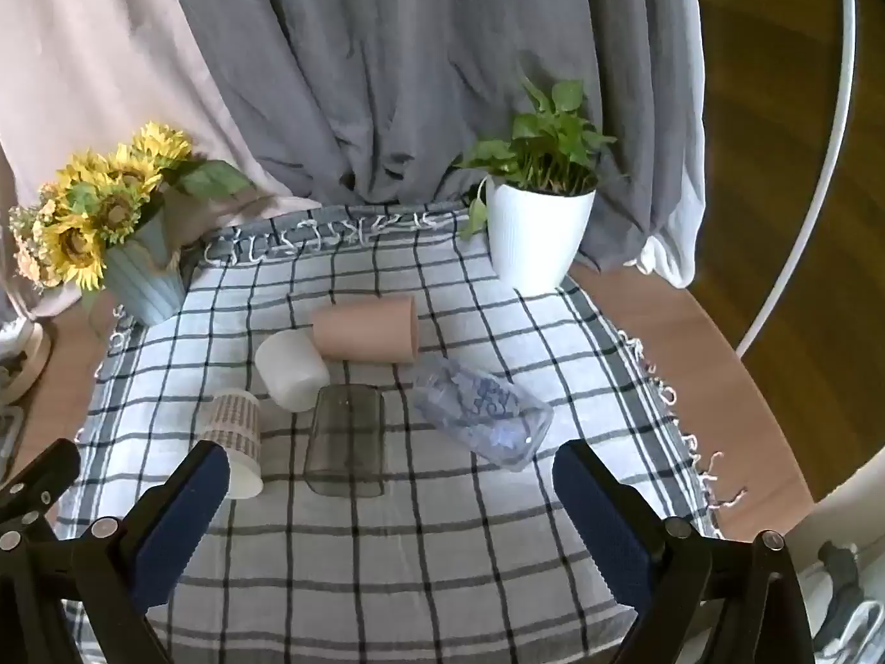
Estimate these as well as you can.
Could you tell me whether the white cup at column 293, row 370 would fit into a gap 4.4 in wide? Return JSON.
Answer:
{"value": true}
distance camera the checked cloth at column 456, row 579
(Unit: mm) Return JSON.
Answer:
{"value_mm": 275}
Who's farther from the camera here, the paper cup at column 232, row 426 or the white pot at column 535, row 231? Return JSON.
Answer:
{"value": "white pot"}
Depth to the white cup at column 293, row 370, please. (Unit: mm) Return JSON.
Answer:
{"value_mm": 372}
